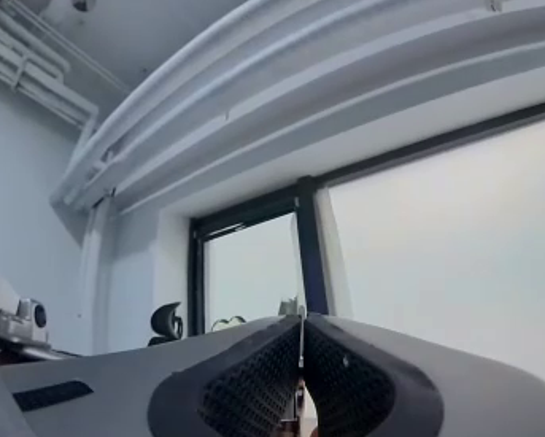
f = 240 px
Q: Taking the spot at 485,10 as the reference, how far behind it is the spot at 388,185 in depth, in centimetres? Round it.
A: About 61 centimetres further away.
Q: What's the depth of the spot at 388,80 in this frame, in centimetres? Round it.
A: Close to 86 centimetres.
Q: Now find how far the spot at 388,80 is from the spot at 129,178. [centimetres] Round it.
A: Close to 173 centimetres.
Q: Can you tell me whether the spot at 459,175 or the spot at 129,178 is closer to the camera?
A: The spot at 459,175 is in front.
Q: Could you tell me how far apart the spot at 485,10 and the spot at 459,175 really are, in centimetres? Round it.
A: It comes to 72 centimetres.
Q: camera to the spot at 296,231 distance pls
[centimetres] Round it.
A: Close to 126 centimetres.
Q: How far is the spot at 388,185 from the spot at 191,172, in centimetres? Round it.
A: I'd say 115 centimetres.
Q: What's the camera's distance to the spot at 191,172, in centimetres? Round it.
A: Depth: 145 centimetres.
